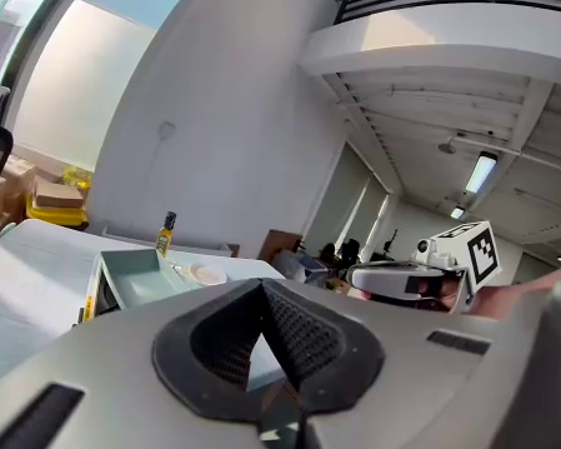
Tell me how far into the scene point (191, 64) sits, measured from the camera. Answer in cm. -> 90.3 cm.
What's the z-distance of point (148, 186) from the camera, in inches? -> 43.6 in.
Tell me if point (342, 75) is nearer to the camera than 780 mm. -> No.
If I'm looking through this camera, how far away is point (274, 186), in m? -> 1.890 m.
